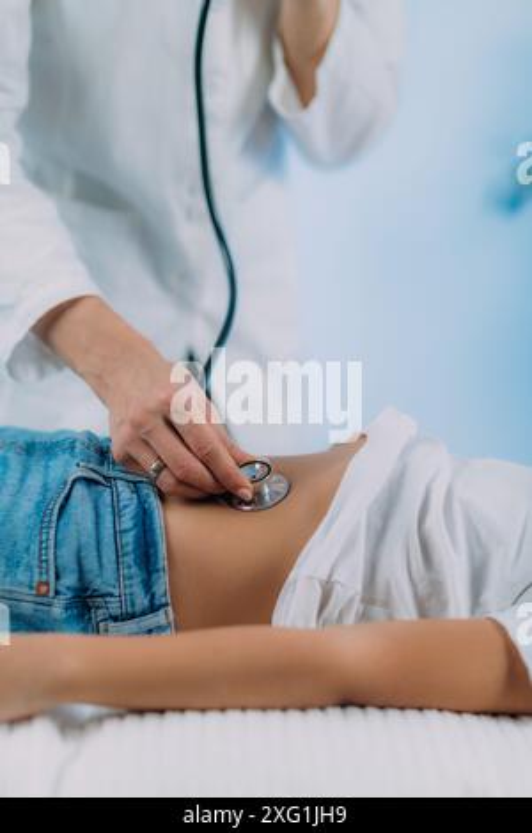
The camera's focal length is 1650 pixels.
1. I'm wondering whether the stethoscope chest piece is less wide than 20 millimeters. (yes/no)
No.
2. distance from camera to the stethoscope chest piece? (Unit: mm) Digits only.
1136
